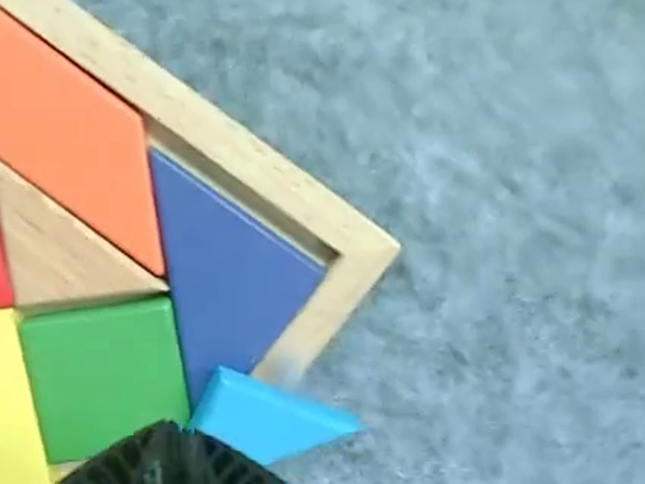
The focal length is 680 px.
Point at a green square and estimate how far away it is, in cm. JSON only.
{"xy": [103, 366], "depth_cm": 16.0}
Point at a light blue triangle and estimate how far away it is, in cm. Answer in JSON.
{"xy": [264, 421], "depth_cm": 16.0}
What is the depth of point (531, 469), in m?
0.169
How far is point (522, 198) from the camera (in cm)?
15.7
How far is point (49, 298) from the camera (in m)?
0.158
